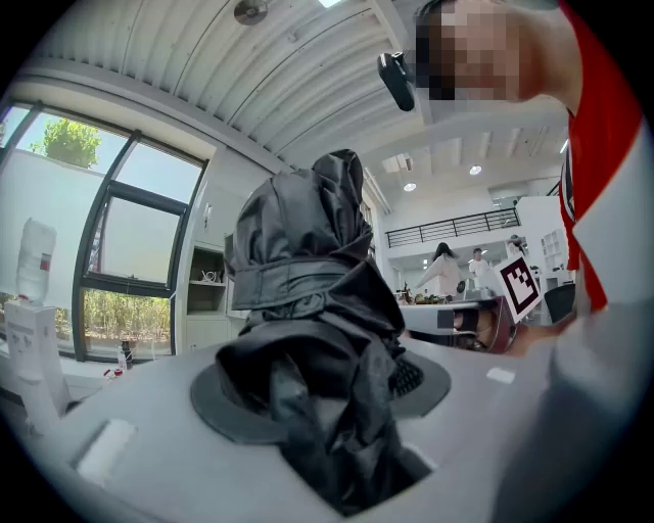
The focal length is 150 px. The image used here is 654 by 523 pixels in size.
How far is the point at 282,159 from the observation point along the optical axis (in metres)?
1.960

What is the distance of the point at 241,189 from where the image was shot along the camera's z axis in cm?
155.4

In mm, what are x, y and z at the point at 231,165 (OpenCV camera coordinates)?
(-1083, -1079, 1438)

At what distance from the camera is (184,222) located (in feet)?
3.886

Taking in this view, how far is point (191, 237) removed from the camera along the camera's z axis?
75.4 centimetres

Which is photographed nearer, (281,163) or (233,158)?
(233,158)

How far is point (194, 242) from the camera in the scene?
2.520 feet

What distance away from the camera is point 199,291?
1016 millimetres

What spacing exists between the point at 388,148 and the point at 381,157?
0.571 feet

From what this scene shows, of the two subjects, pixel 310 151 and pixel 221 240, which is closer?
pixel 221 240

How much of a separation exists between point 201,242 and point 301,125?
170.8cm

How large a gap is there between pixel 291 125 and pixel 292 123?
1.25 inches

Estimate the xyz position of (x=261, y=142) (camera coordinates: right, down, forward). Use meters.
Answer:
(-0.843, -1.526, 1.622)

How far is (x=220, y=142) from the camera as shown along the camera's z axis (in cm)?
127.9

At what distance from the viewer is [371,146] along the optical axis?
1.735 meters

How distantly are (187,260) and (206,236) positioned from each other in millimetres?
199

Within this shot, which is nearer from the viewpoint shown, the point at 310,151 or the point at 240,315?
the point at 240,315
